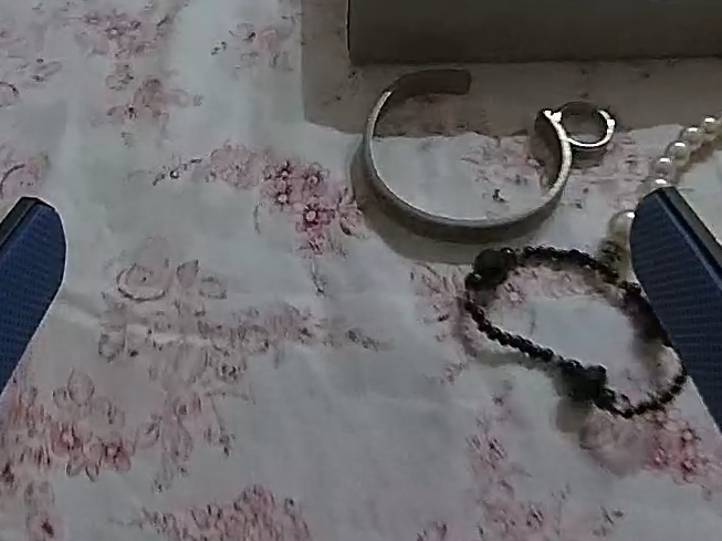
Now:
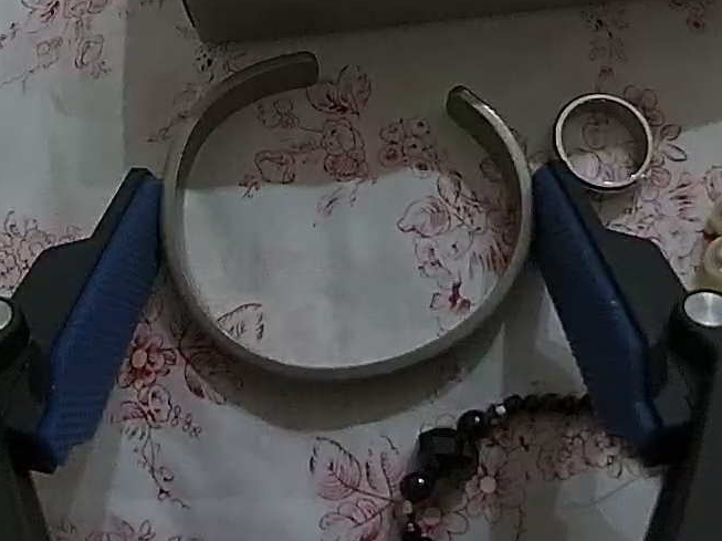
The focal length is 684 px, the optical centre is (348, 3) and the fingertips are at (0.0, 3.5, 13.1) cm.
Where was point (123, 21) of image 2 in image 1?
[299, 46]
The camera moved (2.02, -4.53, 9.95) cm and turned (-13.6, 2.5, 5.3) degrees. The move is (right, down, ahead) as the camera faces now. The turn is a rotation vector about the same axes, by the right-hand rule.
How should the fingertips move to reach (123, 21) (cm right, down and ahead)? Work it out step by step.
Same point in image 1: (299, 46)
Lens distortion: small
With the camera's turn undone = (299, 46) rotated by (13.6, -2.5, -5.3) degrees = (265, -112)
Parallax in x = 265 − 123 = 142 px
Pixels from centre = 265 − 348 = -83 px
Depth = (focal length × move right − pixels from centre × move ahead) ÷ parallax = (684 × 2.02 − (-83) × 9.95) ÷ 142 = (1381.68 − (-825.85)) ÷ 142 = 2207.53 ÷ 142 = 15.5 cm
Right of the camera ≈ -5.3 cm
Down from the camera ≈ 0.4 cm
Offset = (right, down, depth) − fingertips = (-5.3, 0.4, 15.5) − (0.0, 3.5, 13.1) = (-5.3, -3.1, 2.4) cm
Would the fingertips close on that exact spot? no
